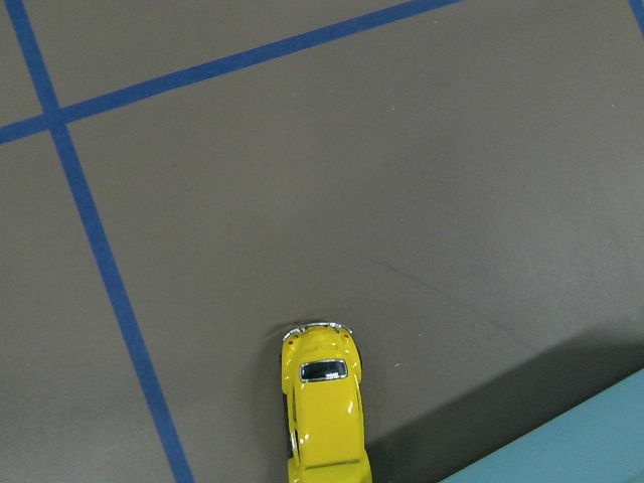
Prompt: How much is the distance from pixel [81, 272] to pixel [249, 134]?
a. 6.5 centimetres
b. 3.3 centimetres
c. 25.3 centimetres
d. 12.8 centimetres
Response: d.

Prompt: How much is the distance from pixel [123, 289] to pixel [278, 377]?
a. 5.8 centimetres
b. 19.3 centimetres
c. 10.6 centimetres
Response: c.

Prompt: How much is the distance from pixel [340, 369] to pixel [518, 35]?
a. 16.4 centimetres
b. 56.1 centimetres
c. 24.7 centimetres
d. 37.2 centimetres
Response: c.

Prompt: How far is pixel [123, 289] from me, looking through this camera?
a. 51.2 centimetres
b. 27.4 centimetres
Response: b.

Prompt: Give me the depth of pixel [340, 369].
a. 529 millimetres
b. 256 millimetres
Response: b.

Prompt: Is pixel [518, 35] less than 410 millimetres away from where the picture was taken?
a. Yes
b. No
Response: a.

